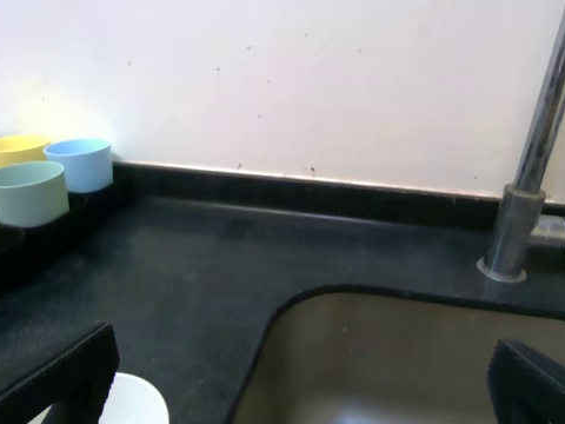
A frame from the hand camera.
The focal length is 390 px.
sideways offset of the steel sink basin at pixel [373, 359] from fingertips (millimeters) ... right 67
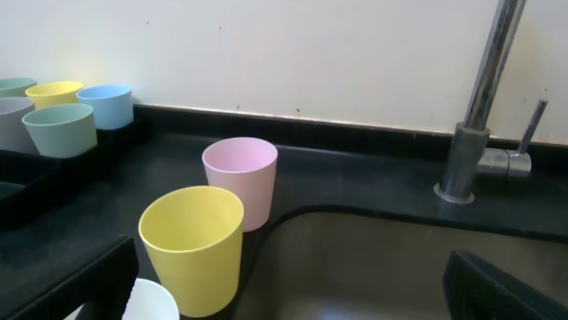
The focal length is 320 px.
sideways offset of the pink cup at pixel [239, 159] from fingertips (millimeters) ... left 63
